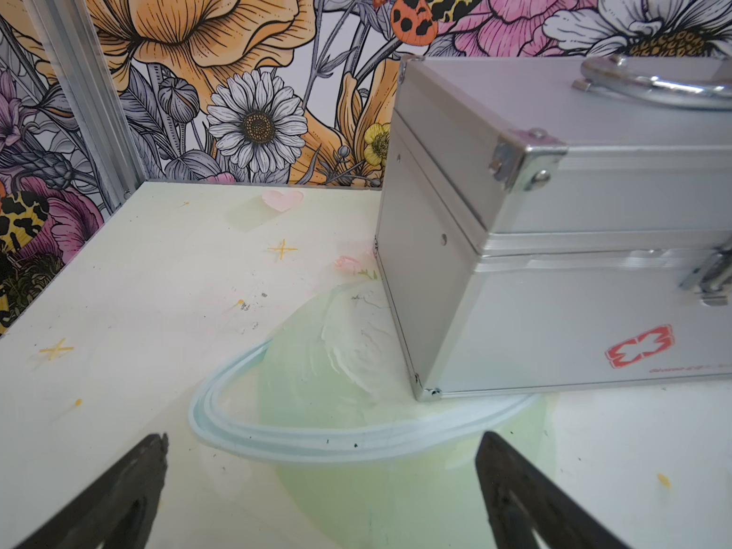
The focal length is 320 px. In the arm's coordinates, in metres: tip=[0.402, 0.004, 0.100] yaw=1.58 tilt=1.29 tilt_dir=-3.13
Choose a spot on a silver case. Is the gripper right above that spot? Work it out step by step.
Silver case: pixel (528, 279)
Where the gripper would land: (321, 530)
Offset right in the picture ≈ 0.088 m
Offset up in the picture ≈ 0.064 m
Picture right, in the arm's axes = (cos(yaw), sin(yaw)) = (cos(1.58), sin(1.58)) = (-0.009, 1.000)
Picture up, in the arm's axes = (-sin(yaw), cos(yaw)) = (-1.000, -0.009)
Move = offset right × picture right + offset up × picture up = 0.088 × (-0.009, 1.000) + 0.064 × (-1.000, -0.009) = (-0.065, 0.087) m
Goal = tip + move = (0.402, 0.004) + (-0.065, 0.087) = (0.337, 0.091) m
Distance to move = √((-0.065)² + 0.087²) = 0.109 m
Lined up (within 0.02 m)? 0.109 ≥ 0.02, so no
